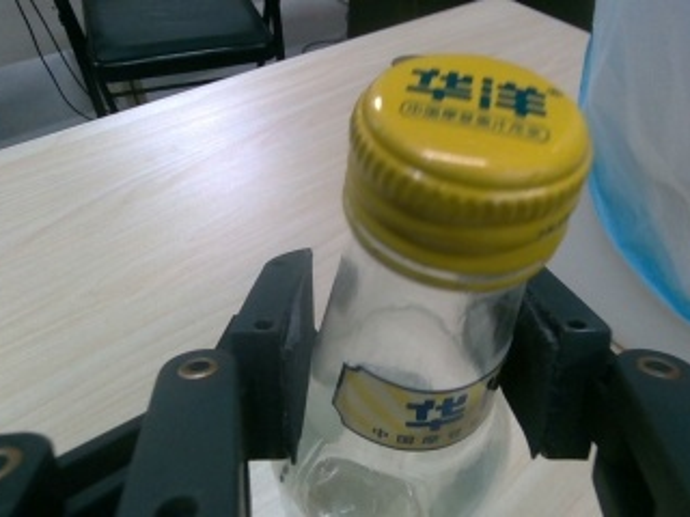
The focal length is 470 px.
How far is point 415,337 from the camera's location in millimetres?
73

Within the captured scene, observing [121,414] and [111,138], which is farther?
[111,138]

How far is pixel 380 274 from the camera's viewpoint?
0.231 ft

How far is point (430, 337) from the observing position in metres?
0.073

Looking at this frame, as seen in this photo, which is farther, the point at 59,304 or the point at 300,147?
the point at 300,147

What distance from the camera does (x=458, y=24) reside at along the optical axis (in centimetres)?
57.0

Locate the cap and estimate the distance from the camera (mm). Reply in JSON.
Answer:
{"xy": [471, 162], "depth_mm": 56}

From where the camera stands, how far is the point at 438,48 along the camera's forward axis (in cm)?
52.4

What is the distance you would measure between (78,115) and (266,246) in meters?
1.482

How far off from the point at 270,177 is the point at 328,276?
0.108 metres

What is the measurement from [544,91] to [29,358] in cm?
28.7

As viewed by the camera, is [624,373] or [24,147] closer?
[624,373]

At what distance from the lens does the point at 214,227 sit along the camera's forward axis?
32.7 centimetres

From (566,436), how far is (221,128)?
383mm

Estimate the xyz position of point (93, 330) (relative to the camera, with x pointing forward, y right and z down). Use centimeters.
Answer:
(26.9, -14.3, 4.1)

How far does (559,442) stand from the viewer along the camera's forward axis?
8.0 cm

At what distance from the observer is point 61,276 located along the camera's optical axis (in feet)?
0.959

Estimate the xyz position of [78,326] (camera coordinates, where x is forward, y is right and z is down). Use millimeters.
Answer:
(271, -152, 39)

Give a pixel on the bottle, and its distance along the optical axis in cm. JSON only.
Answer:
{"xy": [417, 397], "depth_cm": 7.8}
